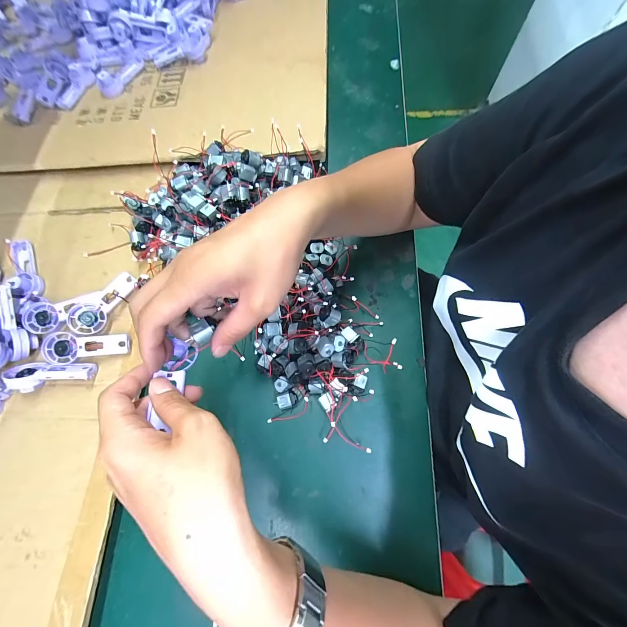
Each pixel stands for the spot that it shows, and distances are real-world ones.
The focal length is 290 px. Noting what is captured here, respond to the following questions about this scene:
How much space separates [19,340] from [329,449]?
0.405m

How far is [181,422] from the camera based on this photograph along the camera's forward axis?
0.614 ft

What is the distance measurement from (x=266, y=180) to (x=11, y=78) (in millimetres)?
566

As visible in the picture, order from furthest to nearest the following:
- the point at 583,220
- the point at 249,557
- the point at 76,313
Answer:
the point at 76,313 → the point at 583,220 → the point at 249,557

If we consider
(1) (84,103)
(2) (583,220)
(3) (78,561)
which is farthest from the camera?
(1) (84,103)

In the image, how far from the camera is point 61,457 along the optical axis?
0.330 m

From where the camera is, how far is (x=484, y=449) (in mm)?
236

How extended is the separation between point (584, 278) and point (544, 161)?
9.1 centimetres

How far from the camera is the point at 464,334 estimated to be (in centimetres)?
28.8

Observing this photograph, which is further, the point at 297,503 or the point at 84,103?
the point at 84,103

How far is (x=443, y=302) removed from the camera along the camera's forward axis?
0.326 m

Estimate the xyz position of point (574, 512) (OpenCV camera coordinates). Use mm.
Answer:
(152, 116, 170)

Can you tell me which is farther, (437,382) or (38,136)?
(38,136)

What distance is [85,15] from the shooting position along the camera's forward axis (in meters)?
0.537

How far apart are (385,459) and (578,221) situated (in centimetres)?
28.8

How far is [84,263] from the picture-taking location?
0.419 m

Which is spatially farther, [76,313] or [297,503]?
[76,313]

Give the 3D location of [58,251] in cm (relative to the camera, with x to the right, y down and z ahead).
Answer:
(-37.6, -9.1, 43.1)

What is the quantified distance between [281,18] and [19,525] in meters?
0.872

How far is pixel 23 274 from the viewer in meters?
0.404

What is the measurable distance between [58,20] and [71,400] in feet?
2.543

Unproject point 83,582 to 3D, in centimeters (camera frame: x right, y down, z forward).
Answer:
(-22.4, 26.2, 28.4)

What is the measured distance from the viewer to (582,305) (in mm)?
172
